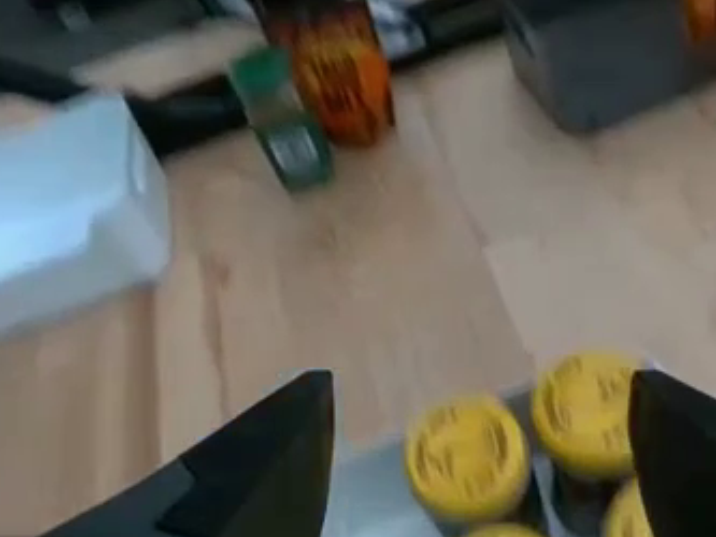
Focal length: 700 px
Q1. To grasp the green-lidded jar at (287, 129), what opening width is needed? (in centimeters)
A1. 3.8 cm

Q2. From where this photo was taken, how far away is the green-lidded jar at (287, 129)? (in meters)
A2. 0.492 m

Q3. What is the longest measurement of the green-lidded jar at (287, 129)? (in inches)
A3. 4.2 in

